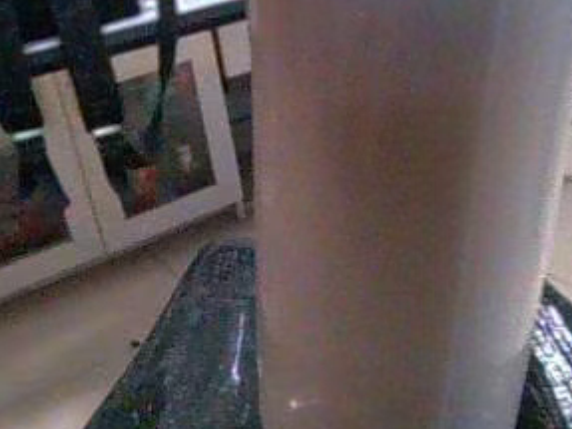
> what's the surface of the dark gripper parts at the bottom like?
They look glossy and black with a fine, mesh-like texture.
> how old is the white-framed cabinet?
Can't tell from the photo.
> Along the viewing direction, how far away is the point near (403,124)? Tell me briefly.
0.051 m from the camera.
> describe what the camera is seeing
A big, smooth brownish-pink object fills the middle and right of the view between dark shiny gripper parts, with white-framed glass-panelled doors, black straps and a pale floor behind.
